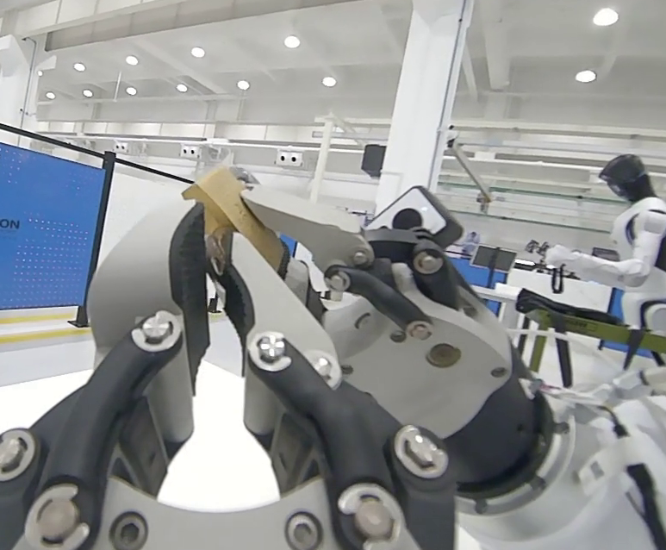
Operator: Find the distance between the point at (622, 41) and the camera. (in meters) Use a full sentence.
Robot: The range from the camera to the point at (622, 41) is 5.054 m.
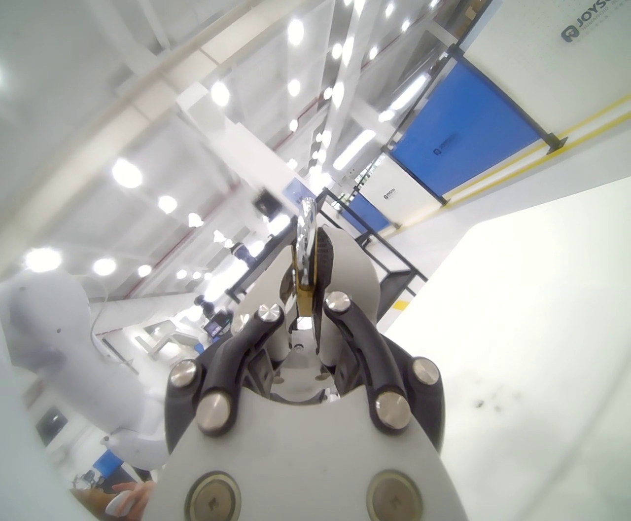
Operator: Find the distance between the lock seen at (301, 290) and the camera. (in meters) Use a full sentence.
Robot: The range from the camera to the lock seen at (301, 290) is 0.116 m.
